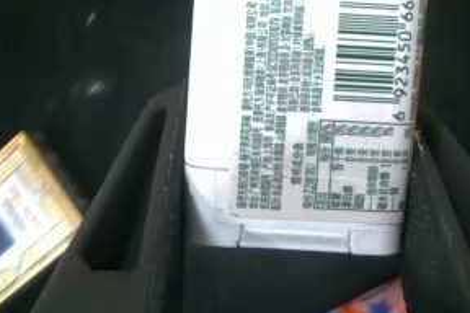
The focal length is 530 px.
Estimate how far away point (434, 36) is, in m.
0.23
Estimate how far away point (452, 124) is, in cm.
23.2
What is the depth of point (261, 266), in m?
0.25
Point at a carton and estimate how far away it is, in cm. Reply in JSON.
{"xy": [314, 26], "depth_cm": 10.8}
